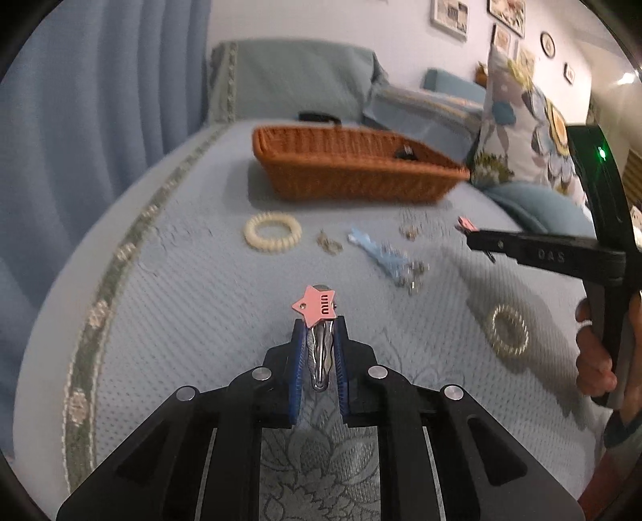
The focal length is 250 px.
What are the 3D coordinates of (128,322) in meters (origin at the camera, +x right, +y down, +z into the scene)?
(-0.146, 0.043, 0.142)

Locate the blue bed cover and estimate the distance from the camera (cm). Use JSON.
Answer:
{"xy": [168, 289], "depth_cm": 17.0}

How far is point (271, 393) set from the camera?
0.067 meters

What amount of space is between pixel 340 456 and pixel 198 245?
208mm

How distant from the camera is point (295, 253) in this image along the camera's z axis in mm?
213

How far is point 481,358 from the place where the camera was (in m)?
0.144

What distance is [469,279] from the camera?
0.206 meters

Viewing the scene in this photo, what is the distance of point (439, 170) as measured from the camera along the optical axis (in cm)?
26.2

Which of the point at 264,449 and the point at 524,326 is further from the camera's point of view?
the point at 524,326

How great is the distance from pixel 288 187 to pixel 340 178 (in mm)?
56

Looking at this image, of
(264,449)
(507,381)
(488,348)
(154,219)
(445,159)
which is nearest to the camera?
(264,449)

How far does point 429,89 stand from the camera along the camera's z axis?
109.2 cm

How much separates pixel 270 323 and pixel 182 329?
2.46 inches

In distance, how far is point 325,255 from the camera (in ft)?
0.700

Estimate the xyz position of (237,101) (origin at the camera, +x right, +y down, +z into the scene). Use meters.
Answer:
(-0.374, -0.739, 0.890)

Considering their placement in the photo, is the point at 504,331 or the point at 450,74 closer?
the point at 504,331

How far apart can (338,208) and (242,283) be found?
0.484 feet

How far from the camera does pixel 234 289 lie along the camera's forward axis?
177mm
